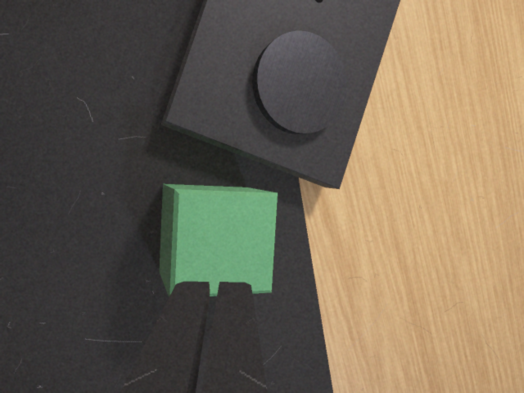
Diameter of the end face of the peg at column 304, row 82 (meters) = 0.04
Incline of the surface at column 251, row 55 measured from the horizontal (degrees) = 0
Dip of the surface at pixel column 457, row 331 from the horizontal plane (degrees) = 0
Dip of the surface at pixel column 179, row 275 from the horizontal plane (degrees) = 1
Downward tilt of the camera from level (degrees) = 69
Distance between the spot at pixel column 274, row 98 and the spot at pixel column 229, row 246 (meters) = 0.07
